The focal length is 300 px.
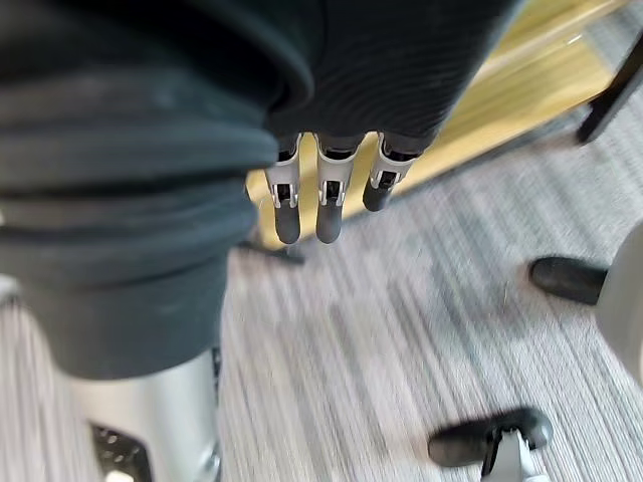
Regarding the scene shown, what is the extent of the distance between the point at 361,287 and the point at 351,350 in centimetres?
12.1

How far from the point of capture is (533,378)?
464 mm

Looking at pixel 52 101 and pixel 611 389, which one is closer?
pixel 52 101

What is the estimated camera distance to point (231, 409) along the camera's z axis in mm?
657

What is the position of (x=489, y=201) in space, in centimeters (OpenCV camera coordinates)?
(30.1, -8.7, 51.7)

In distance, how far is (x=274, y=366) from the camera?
0.63m

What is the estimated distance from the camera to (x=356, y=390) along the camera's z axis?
1.839 ft

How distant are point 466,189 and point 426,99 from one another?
20.79 inches

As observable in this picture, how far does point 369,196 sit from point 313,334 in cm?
47.4

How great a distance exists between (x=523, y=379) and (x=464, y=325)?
0.363 ft

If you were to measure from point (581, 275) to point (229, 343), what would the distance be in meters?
0.66

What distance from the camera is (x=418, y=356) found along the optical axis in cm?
52.9

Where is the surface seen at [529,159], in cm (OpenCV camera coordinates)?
(35.9, -15.4, 50.1)

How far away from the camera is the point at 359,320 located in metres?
0.57

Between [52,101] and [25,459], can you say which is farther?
[25,459]

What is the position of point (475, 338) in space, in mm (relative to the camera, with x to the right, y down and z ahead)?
(268, 143, 500)

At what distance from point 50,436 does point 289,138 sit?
4.121ft

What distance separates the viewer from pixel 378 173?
152 millimetres

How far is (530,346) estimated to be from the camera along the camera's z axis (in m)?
0.47

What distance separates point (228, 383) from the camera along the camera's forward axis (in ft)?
2.19

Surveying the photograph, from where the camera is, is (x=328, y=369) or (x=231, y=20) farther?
(x=328, y=369)

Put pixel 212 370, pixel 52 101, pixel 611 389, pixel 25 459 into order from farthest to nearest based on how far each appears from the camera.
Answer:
1. pixel 25 459
2. pixel 611 389
3. pixel 212 370
4. pixel 52 101

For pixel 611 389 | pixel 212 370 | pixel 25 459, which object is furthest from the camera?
pixel 25 459
